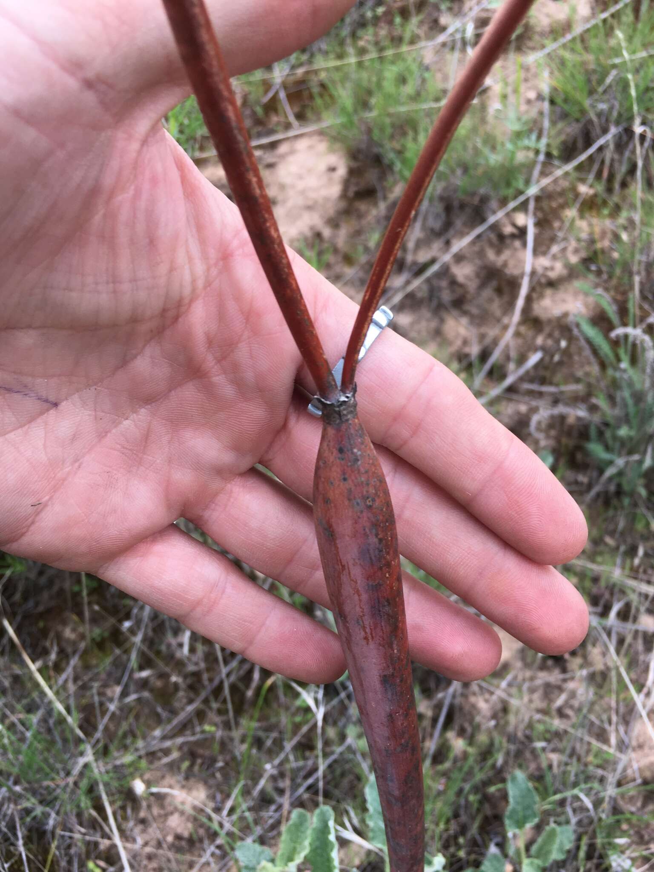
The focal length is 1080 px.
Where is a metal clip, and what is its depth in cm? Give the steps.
Pixel: (368, 341)
Endpoints: (310, 413), (389, 309)
Size in the image = sqrt((389 - 310)**2 + (413 - 309)**2) = 131 px
Real size ~ 3.0 cm
Depth = focal length * real size / size in the image = 1080 * 3.0 / 131 = 24.7 cm
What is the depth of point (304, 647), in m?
0.259
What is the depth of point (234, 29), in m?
0.197
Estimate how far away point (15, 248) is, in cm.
21.7
